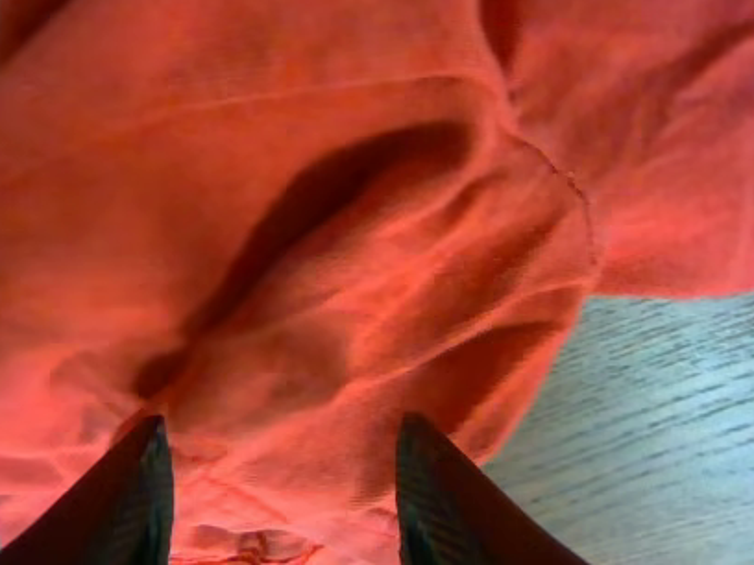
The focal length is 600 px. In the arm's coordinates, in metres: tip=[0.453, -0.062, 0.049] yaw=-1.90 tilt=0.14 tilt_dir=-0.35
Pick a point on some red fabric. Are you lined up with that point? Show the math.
Red fabric: at (320, 130)
Spot straight below the gripper: (284, 337)
Error right in the picture ≈ 0.007 m
Error up in the picture ≈ 0.044 m
Picture right, in the arm's axes = (cos(yaw), sin(yaw)) = (cos(-1.90), sin(-1.90)) = (-0.323, -0.946)
Picture up, in the arm's axes = (-sin(yaw), cos(yaw)) = (0.946, -0.323)
Move = error right × picture right + error up × picture up = 0.007 × (-0.323, -0.946) + 0.044 × (0.946, -0.323) = (0.039, -0.021) m
New position = tip + move = (0.453, -0.062) + (0.039, -0.021) = (0.492, -0.083) m
Distance to move = √(0.039² + (-0.021)²) = 0.044 m
Lined up (within 0.02 m)? 0.044 ≥ 0.02, so no
